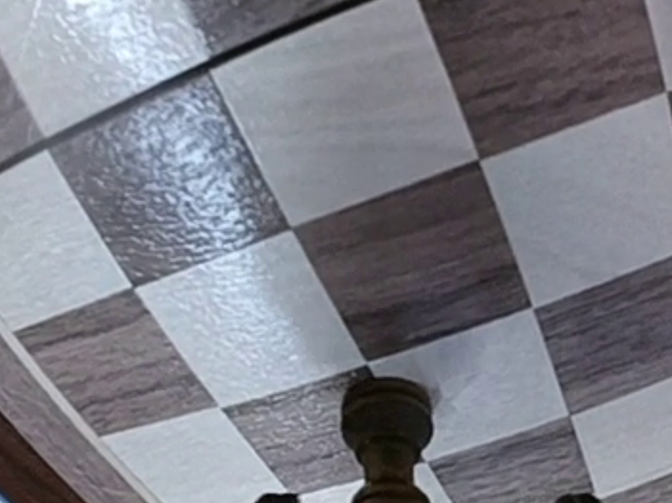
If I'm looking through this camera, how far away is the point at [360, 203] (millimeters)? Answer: Around 98 millimetres
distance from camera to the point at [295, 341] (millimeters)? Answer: Around 112 millimetres
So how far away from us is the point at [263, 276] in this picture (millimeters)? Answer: Around 106 millimetres
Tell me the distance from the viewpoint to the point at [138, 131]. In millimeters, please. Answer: Around 93 millimetres
